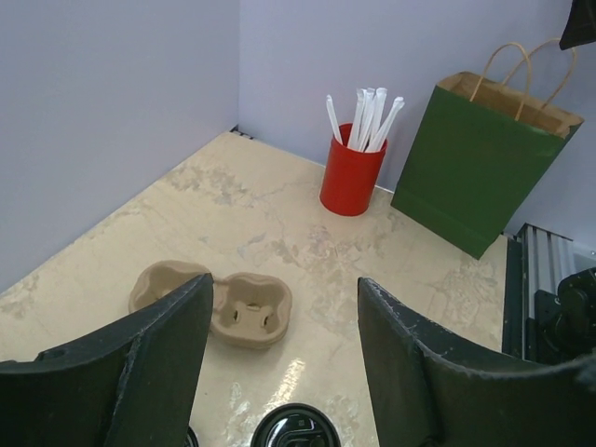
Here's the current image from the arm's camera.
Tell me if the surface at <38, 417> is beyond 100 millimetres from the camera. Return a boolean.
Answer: false
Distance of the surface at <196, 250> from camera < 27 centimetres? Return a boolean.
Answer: false
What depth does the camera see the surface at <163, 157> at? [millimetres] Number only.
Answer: 743
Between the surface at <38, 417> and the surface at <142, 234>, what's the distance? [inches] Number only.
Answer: 25.0
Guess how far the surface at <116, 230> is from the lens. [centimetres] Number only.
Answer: 63.8
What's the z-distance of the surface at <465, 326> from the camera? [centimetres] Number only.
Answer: 58.9
